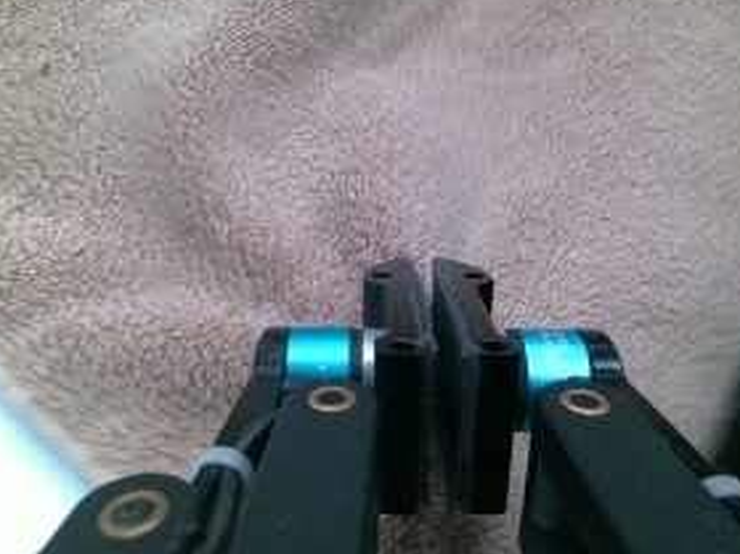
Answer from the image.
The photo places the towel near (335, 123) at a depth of 17.0 centimeters.
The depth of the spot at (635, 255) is 16.0 centimeters.
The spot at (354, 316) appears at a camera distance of 13.7 centimeters.
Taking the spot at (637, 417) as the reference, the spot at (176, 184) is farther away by 8.4 centimeters.
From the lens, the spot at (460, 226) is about 16.1 centimeters away.
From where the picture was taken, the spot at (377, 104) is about 17.5 centimeters away.
